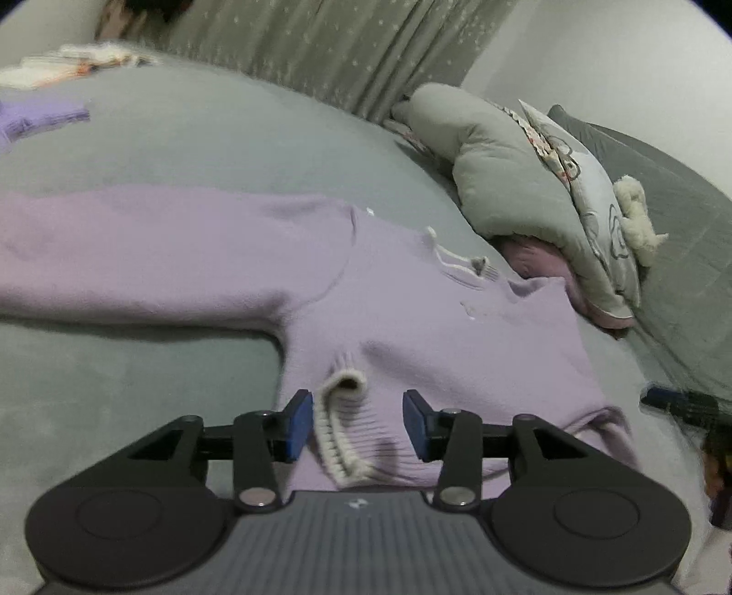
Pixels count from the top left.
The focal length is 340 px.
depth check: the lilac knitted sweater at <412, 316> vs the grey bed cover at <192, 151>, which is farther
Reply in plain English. My answer is the grey bed cover.
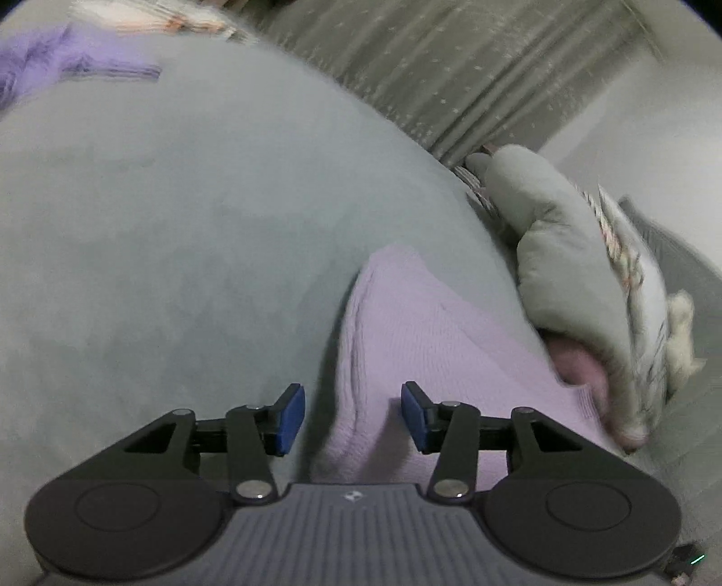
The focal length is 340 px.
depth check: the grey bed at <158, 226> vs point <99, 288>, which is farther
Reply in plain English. My answer is the grey bed at <158, 226>.
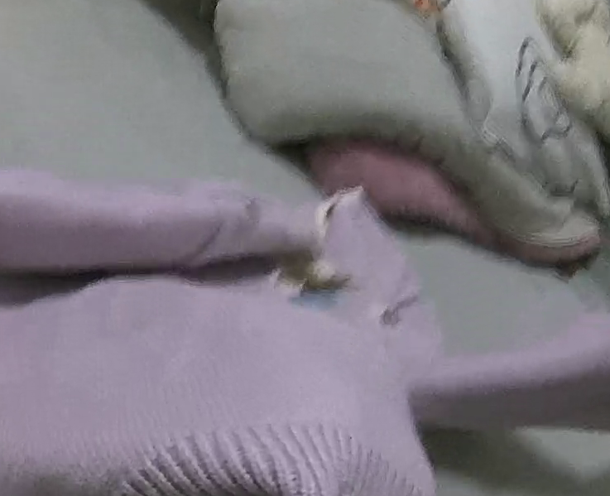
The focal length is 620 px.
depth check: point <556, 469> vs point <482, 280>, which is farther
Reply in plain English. My answer is point <482, 280>.
